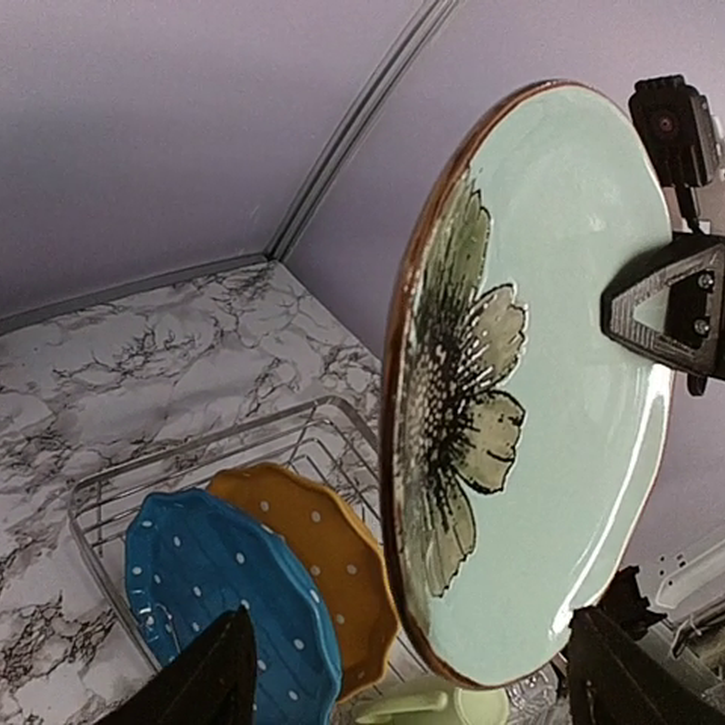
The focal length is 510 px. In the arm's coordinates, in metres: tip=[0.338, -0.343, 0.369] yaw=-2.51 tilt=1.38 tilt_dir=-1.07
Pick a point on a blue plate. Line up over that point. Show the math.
Blue plate: at (200, 559)
Going straight down, the gripper lands: below the image
Gap right in the image: about -0.013 m
Gap up in the image: about 0.127 m
Image right, in the arm's axes = (cos(yaw), sin(yaw)) = (cos(-2.51), sin(-2.51)) = (-0.807, -0.590)
Image up, in the arm's axes = (-sin(yaw), cos(yaw)) = (0.590, -0.807)
Move = gap right * image right + gap up * image up = -0.013 * (-0.807, -0.590) + 0.127 * (0.590, -0.807) = (0.085, -0.095) m
Goal = tip + move = (0.338, -0.343) + (0.085, -0.095) = (0.423, -0.438) m
Distance to move = sqrt(0.085^2 + (-0.095)^2) = 0.127 m
Lined up before the move (within 0.02 m)? 0.127 >= 0.02, so no
